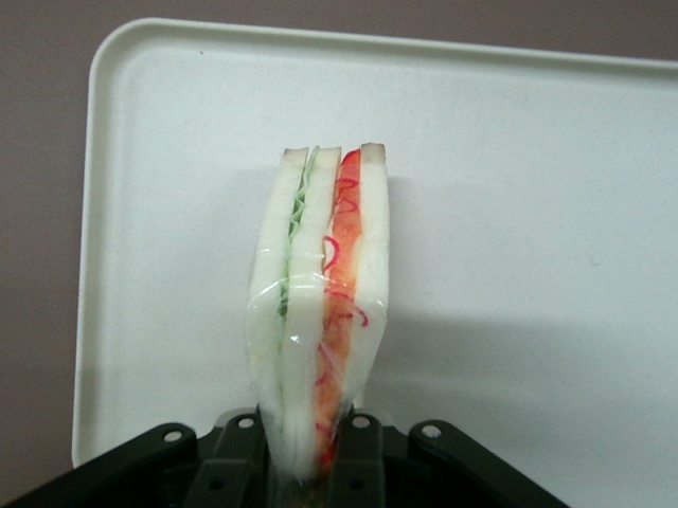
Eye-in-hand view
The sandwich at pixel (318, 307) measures 4 cm across.
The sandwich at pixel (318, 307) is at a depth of 13 cm.
